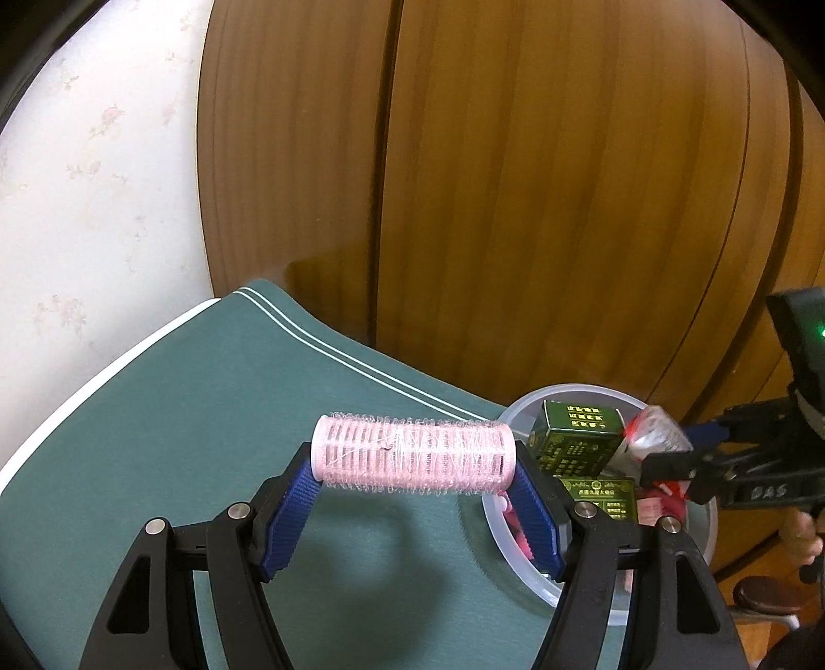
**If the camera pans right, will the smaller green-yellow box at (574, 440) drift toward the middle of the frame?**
Yes.

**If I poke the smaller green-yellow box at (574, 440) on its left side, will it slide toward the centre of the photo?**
No.

